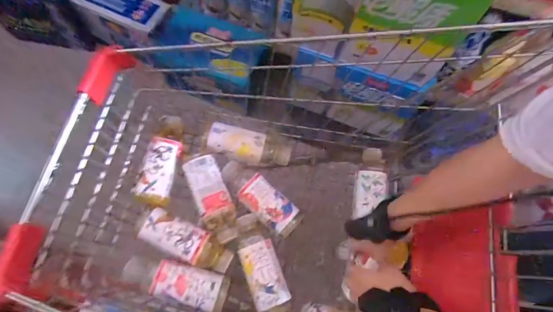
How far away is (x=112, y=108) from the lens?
1.730 ft

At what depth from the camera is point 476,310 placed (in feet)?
1.290

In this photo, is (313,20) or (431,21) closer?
(431,21)

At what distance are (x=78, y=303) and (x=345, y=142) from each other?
0.636 m

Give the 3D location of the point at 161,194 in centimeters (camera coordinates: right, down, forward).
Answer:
(-21.5, 7.2, 59.4)

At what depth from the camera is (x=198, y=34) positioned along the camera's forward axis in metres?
1.042

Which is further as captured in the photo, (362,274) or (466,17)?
(466,17)

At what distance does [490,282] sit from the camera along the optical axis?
1.303 ft

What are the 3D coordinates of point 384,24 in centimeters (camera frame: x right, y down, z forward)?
(20.2, -24.6, 59.9)

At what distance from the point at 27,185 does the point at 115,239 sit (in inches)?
25.00

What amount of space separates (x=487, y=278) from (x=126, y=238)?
589 millimetres

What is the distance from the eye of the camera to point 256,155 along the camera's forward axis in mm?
654

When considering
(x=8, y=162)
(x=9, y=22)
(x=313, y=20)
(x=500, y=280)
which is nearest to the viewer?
(x=500, y=280)

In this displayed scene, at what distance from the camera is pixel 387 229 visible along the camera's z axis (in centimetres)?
45.3

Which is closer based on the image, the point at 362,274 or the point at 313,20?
the point at 362,274

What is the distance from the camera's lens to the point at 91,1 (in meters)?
1.042

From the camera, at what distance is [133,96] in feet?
1.856

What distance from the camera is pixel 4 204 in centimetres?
100.8

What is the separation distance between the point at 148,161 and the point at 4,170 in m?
0.683

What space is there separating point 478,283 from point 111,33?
1.250 meters

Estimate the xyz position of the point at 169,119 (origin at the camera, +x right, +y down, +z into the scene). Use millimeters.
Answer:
(-221, -75, 661)

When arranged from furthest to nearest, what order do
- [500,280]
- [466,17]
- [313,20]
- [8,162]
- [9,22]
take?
[9,22] > [8,162] > [313,20] > [466,17] > [500,280]

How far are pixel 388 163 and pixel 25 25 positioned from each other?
124.4cm
